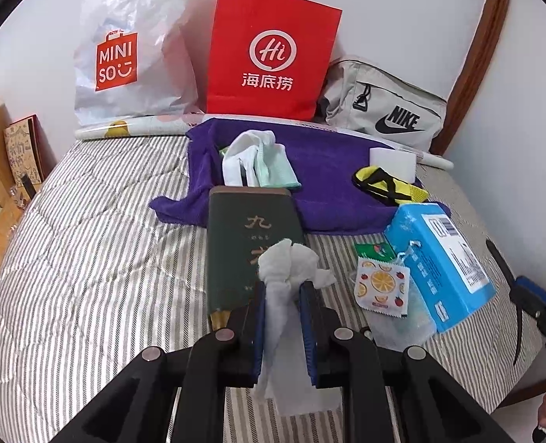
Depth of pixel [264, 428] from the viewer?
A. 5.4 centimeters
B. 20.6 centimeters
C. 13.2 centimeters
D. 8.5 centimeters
C
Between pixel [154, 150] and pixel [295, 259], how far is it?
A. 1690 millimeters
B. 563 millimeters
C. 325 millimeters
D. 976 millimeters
C
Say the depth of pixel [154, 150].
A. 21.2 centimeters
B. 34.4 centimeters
B
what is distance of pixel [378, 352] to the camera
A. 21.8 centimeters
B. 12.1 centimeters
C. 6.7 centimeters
C
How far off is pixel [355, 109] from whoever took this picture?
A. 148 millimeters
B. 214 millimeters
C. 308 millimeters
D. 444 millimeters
D
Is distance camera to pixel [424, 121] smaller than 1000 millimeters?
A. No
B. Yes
B
